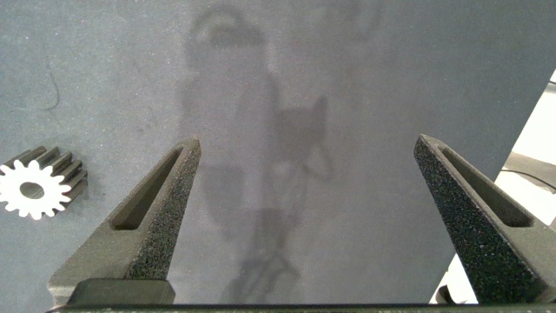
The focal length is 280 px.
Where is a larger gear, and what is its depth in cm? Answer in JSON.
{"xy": [43, 182], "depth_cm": 21.0}
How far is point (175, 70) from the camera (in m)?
0.226
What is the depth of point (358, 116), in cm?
27.3
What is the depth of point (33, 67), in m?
0.206
